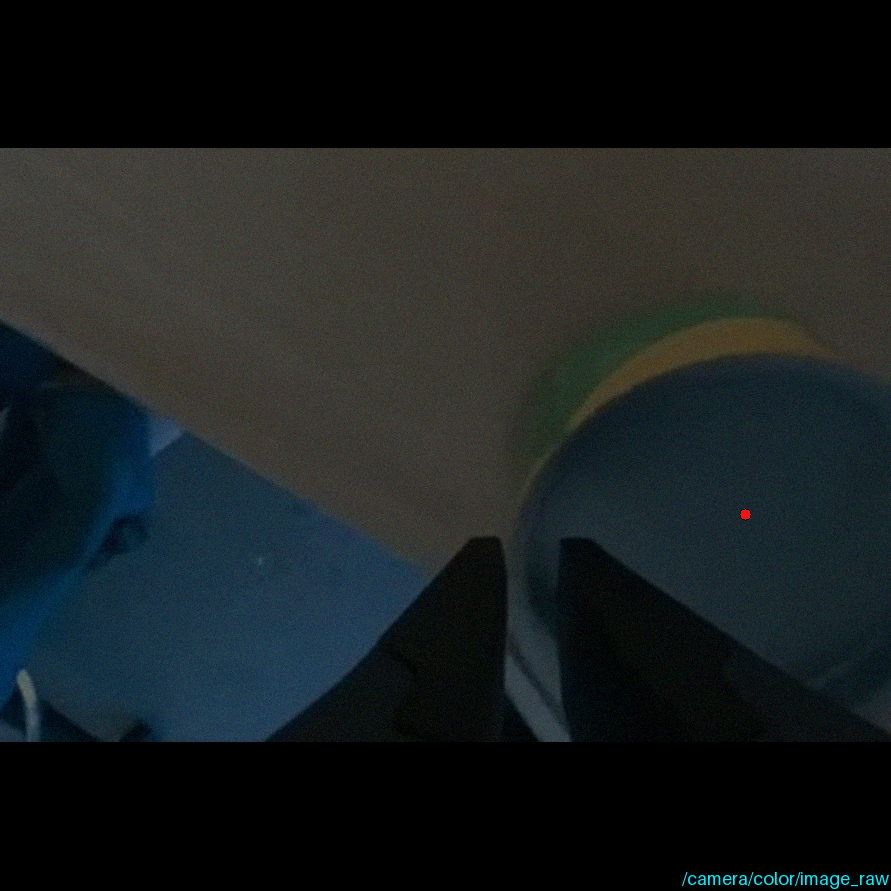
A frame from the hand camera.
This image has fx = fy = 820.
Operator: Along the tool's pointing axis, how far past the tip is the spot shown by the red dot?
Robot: Around 2.6 centimeters to go.
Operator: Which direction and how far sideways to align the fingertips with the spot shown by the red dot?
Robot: Roughly 3.7 centimeters right for the spot shown by the red dot.
